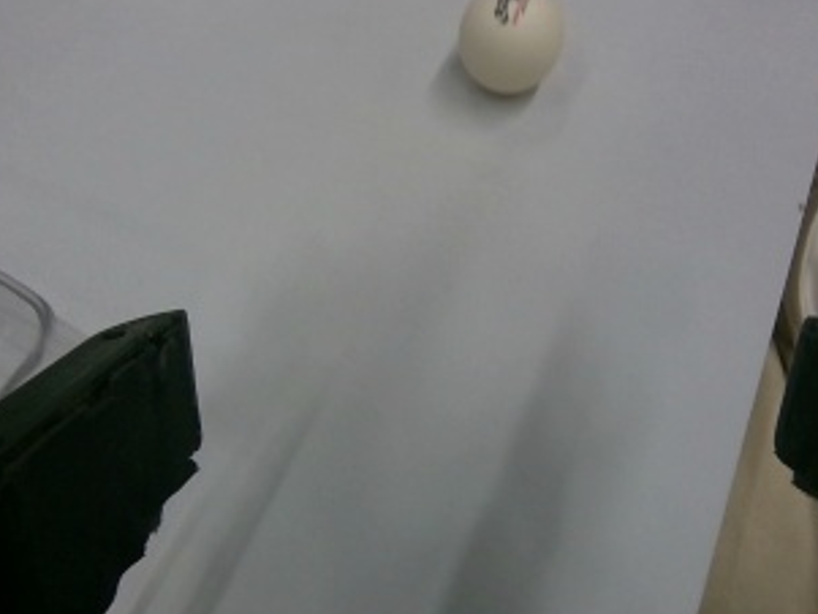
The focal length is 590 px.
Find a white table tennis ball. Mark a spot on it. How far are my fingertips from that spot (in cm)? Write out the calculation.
Where the fingertips would meet: at (482, 352), depth ≈ 11.4 cm
White table tennis ball: at (514, 20), depth ≈ 21.0 cm
Ahead = object depth - fingertip depth = 21.0 - 11.4 = 9.6 cm
Right of the fingertips ≈ 2.0 cm
Down from the fingertips ≈ -11.2 cm
Distance = sqrt(ahead^2 + right^2 + down^2) = sqrt(9.6^2 + 2.0^2 + (-11.2)^2) = 14.9 cm
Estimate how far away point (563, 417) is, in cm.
19.5
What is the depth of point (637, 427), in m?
0.193
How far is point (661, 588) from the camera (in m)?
0.176
